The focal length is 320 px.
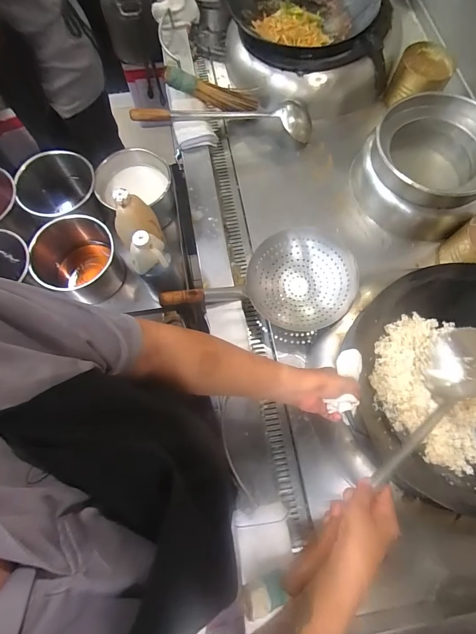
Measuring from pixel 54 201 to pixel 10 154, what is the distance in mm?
1102

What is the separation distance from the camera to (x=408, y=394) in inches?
25.06

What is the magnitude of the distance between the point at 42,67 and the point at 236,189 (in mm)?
551

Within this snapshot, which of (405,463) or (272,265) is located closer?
(405,463)

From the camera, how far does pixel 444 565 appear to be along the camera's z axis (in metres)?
0.69

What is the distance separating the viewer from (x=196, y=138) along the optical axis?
0.92 m

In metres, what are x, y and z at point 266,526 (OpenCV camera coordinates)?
(0.054, 0.389, 0.597)

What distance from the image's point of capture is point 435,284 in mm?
638

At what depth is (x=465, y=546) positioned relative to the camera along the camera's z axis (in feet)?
2.32

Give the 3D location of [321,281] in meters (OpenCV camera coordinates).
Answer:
(0.207, -0.088, 0.800)

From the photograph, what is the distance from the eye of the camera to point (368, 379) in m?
0.63

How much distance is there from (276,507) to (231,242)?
640mm

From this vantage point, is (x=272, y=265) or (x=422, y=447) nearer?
(x=422, y=447)

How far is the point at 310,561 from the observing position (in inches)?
15.61

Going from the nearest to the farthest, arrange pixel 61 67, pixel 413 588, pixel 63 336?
pixel 63 336 < pixel 413 588 < pixel 61 67

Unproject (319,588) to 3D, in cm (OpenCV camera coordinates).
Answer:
(9.1, 30.2, 35.8)

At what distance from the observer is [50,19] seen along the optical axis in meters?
0.71

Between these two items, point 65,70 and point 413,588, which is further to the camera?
point 65,70

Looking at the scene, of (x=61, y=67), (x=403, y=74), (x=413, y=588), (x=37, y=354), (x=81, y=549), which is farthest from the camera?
(x=403, y=74)

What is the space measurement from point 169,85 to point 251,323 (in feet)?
2.31

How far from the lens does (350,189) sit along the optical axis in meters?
0.93

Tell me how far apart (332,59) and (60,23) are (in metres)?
0.71

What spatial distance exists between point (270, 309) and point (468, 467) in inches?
19.24
